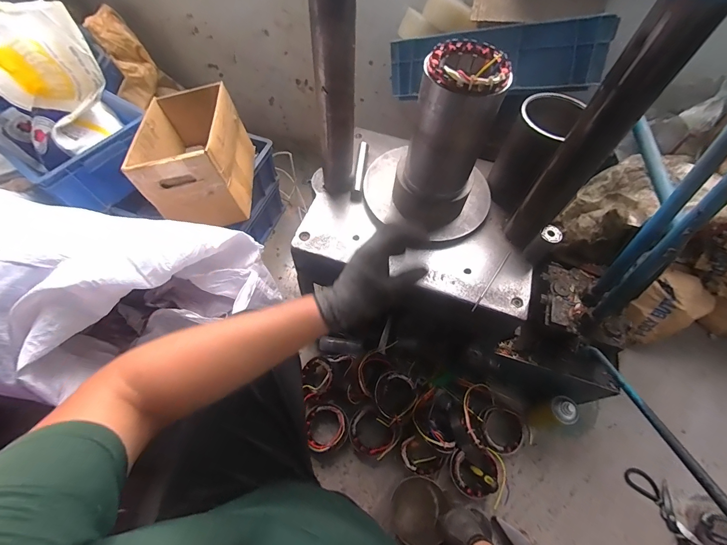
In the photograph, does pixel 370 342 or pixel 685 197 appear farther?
pixel 370 342

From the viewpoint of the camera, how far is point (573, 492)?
0.84 m

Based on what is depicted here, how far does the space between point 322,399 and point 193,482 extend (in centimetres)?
40.6

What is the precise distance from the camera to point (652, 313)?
0.95 meters

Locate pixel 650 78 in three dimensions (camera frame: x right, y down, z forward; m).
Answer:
(0.334, -0.226, 0.390)

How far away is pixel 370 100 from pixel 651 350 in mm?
1211

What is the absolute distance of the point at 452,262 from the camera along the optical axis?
648 millimetres

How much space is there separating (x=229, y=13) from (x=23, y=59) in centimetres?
62.1

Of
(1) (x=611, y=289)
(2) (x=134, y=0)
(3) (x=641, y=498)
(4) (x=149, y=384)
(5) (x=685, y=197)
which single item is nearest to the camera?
(4) (x=149, y=384)

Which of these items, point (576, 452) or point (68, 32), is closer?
point (68, 32)

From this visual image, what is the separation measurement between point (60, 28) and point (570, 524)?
1585 mm

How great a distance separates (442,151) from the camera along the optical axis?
1.680 ft

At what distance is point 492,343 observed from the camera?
722mm

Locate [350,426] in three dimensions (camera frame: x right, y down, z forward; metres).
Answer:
(-0.034, 0.397, 0.863)

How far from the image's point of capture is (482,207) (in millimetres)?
690

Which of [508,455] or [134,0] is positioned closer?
[508,455]

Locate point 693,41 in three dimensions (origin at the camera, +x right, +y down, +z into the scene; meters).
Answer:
(0.349, -0.244, 0.354)

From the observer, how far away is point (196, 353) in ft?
1.23

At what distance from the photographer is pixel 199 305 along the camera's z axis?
0.75 meters

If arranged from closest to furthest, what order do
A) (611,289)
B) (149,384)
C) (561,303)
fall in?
(149,384) < (611,289) < (561,303)

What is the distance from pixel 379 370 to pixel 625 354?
2.641ft

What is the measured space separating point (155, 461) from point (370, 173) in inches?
24.79

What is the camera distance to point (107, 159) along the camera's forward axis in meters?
0.80
